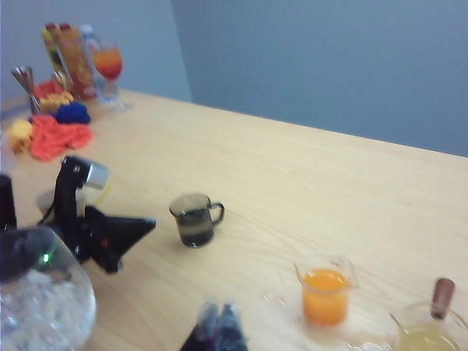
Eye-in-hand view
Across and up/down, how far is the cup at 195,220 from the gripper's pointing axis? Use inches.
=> left by 3.1 and down by 9.2
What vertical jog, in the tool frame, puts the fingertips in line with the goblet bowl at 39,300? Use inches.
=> down by 4.9
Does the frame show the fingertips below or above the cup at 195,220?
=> below
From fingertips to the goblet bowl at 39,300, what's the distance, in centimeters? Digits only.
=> 21.4
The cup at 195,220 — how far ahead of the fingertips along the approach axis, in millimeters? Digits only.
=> 325
